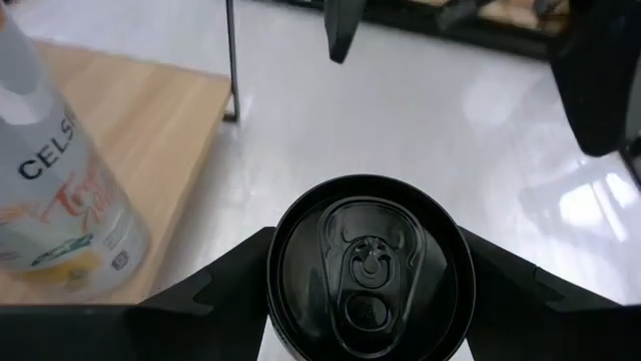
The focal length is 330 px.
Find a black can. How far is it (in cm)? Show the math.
Location: (371, 269)
Edge pixels: (267, 267), (473, 268)
Size in pixels = √((473 - 267)² + (268 - 267)²) = 206 px
Physical size ≈ 5.3 cm
Depth = focal length × physical size / size in pixels = 330 × 5.3 / 206 = 8.5 cm
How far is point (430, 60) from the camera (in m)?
0.43
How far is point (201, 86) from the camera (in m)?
0.27
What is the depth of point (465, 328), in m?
0.08
